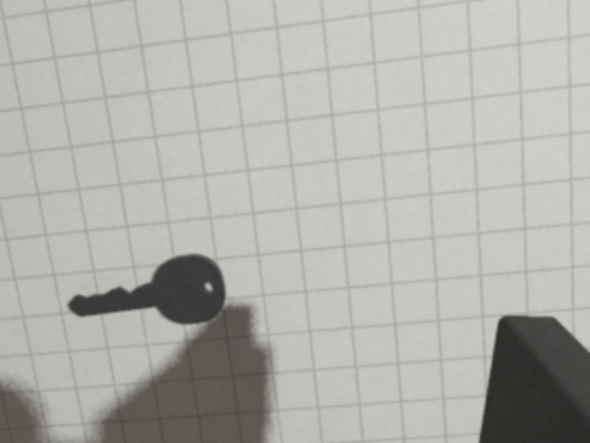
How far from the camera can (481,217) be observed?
0.232m

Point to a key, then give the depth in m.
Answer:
[166,293], 0.235 m

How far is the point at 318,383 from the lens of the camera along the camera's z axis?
9.68 inches

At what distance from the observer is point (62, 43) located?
22.1 cm

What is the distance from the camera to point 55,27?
220 mm

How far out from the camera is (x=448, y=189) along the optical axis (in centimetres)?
23.0

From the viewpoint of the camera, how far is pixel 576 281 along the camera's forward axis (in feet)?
0.775

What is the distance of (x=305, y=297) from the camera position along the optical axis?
23.9 cm

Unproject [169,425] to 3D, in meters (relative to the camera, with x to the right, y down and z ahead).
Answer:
(-0.046, 0.074, 0.250)

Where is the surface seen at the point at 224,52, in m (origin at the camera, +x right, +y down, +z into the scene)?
(-0.023, -0.053, 0.221)

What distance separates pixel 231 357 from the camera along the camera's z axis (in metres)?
0.244
